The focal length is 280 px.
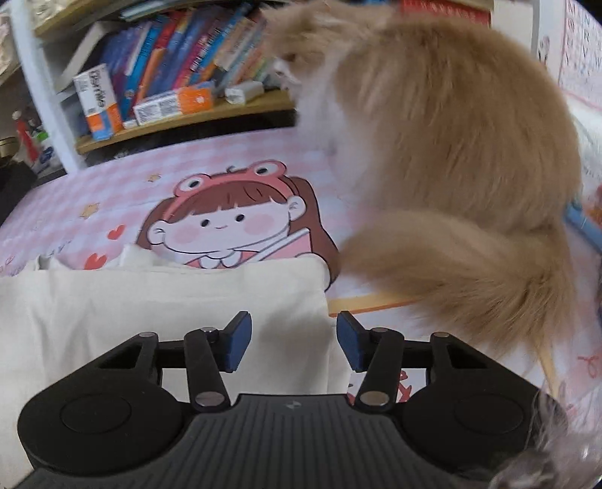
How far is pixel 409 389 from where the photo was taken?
0.152m

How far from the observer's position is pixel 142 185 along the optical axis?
346mm

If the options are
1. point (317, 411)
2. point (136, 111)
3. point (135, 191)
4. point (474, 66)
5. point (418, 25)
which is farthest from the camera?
point (136, 111)

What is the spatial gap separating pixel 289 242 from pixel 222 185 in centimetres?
12.7

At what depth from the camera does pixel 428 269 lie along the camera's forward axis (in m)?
0.178

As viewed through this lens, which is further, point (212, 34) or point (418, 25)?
point (212, 34)

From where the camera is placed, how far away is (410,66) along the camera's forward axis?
0.582 ft

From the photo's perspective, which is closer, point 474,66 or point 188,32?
point 474,66

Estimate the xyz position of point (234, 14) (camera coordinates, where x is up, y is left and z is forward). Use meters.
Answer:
(0.390, 0.093, 0.335)

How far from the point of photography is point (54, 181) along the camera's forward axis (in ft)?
1.417

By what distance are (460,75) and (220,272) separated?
0.828 ft

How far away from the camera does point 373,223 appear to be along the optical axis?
0.221m

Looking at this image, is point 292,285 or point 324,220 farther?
point 324,220

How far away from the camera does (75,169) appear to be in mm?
434

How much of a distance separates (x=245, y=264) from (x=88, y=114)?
1.462ft

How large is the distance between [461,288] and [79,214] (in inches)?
18.14

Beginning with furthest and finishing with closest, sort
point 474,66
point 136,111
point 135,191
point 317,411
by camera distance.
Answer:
point 136,111 > point 135,191 > point 474,66 > point 317,411

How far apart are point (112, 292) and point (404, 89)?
31.0cm

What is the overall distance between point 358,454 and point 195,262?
0.226m

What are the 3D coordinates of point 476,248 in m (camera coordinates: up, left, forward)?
(0.001, -0.130, 0.167)

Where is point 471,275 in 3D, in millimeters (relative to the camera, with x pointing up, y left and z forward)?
(-17, -124, 164)

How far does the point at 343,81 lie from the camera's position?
0.219 m

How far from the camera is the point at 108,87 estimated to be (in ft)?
1.219
